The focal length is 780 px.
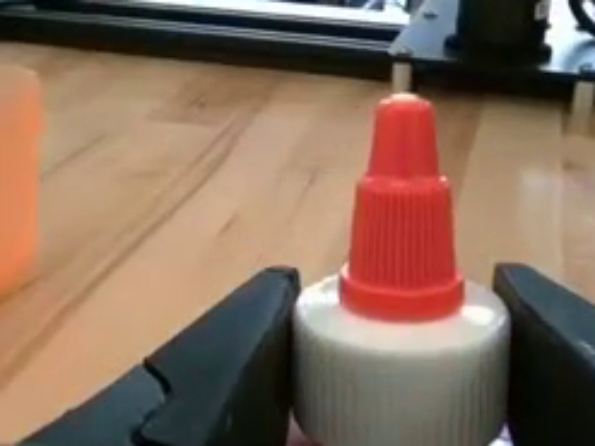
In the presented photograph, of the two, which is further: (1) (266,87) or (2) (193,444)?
(1) (266,87)

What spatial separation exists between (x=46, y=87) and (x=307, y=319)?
16.16 inches

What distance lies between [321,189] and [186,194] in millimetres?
59

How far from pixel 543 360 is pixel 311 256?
211 mm

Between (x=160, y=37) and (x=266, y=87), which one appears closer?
(x=266, y=87)

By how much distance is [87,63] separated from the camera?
1.658 ft

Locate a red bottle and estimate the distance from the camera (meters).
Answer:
(396, 430), 0.088 meters

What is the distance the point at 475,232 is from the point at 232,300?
23.2cm

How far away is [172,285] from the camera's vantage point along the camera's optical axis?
277mm

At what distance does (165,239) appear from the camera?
1.000 ft

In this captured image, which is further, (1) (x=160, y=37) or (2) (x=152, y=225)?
(1) (x=160, y=37)

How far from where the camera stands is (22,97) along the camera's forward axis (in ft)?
0.856

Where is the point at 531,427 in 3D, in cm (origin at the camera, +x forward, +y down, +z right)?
(9.0, 2.3, 2.7)

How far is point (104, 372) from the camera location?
23.6 cm

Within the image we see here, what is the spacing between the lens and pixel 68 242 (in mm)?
305

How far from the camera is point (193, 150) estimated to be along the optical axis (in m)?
0.383

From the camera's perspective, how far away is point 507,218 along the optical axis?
0.323 m

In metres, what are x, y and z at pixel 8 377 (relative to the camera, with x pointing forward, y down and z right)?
(0.234, 0.045, -0.084)
